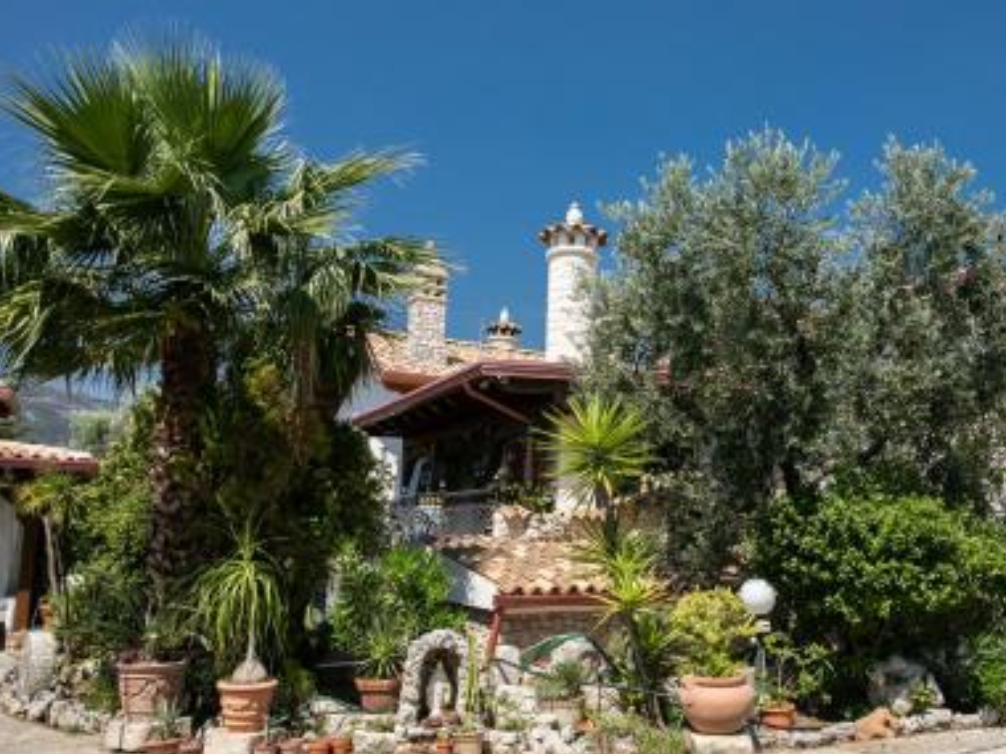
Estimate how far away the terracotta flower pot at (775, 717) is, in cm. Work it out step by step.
Opposite edges: (758, 714), (797, 714)
Actual size ≈ 35.3 cm
Size in pixels = 797 - 758 = 39 px
Focal length ≈ 900 px
Depth = focal length * actual size / size in pixels = 900 * 35.3 / 39 = 814.6 cm
